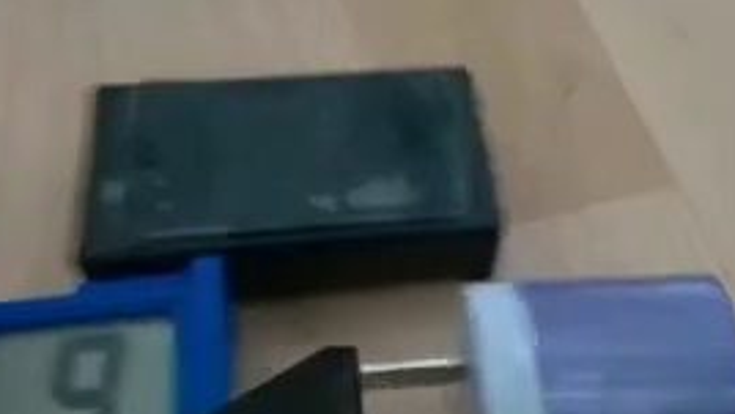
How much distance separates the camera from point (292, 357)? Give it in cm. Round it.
14

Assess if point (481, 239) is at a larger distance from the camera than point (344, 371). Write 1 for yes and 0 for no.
1

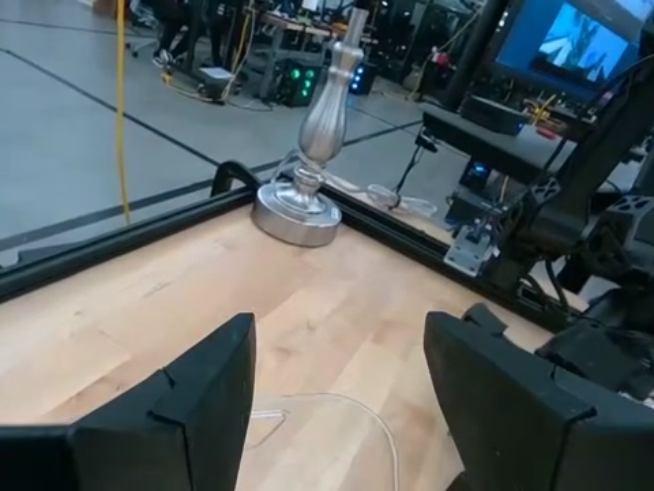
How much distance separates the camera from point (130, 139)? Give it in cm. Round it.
274

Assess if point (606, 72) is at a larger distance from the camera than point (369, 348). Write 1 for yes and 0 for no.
1

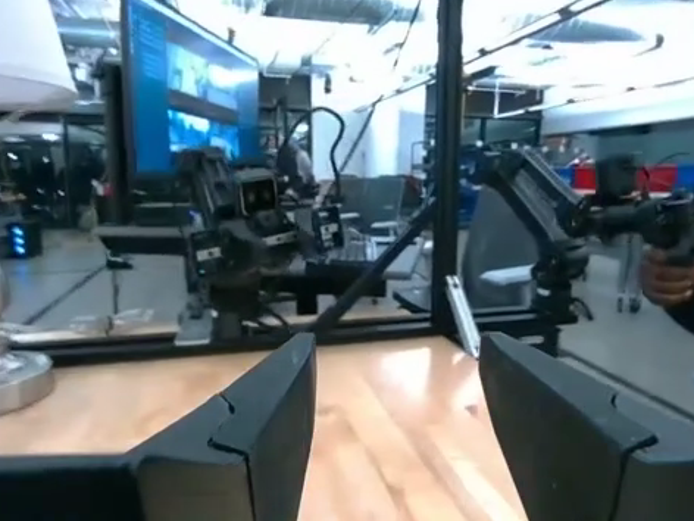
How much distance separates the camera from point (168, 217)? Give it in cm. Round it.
120

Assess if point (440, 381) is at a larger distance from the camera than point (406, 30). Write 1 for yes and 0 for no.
0

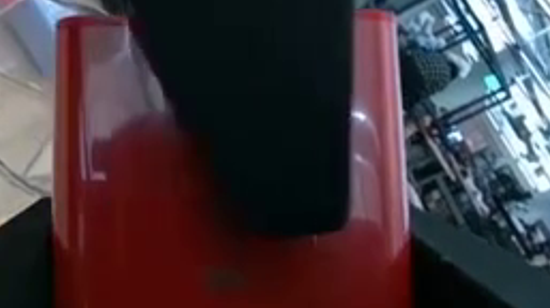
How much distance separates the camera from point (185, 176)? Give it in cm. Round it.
8

